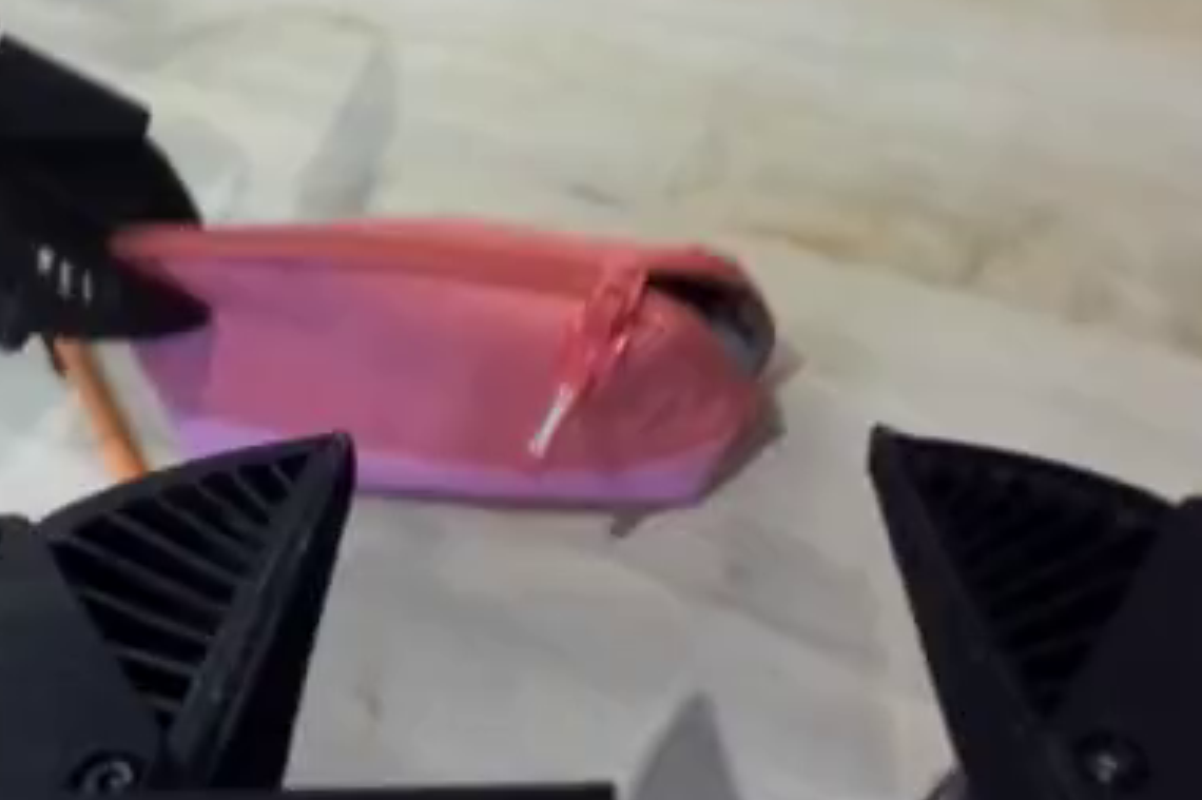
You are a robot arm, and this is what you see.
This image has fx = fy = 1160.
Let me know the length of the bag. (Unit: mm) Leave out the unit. 210
